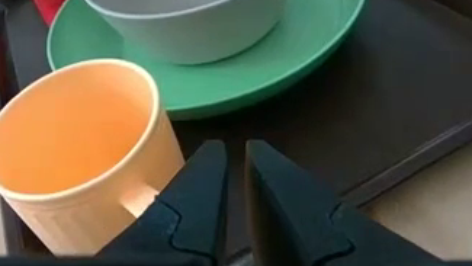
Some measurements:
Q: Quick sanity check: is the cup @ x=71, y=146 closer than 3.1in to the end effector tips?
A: no
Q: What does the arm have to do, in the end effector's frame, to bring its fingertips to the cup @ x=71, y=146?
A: left by 3.2in / down by 2.6in / forward by 5.4in
